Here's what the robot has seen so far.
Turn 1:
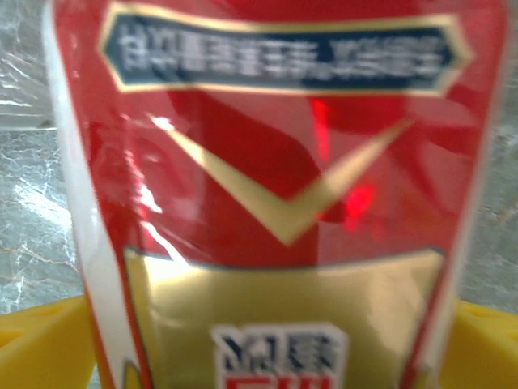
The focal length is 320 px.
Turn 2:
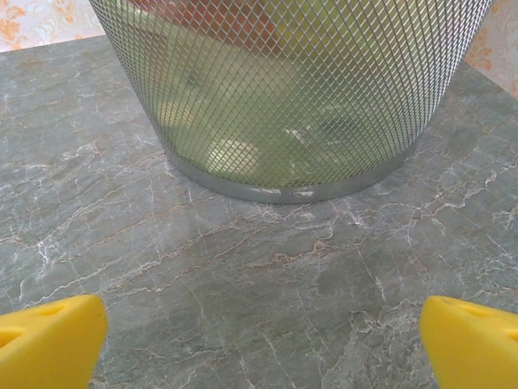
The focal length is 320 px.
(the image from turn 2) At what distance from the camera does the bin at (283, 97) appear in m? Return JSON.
{"estimate_m": 0.147}
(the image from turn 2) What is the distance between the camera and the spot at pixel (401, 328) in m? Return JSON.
{"estimate_m": 0.147}
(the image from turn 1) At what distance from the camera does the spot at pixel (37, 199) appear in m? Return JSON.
{"estimate_m": 0.100}
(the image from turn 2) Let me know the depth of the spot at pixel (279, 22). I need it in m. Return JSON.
{"estimate_m": 0.125}
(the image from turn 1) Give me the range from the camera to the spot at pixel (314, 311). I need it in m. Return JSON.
{"estimate_m": 0.050}
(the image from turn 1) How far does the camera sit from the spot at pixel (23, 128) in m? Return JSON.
{"estimate_m": 0.095}
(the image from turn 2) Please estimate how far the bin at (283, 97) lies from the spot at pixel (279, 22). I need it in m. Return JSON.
{"estimate_m": 0.033}
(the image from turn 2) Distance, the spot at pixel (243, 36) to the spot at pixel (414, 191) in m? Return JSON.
{"estimate_m": 0.139}
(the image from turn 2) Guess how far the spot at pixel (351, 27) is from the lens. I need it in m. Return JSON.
{"estimate_m": 0.128}
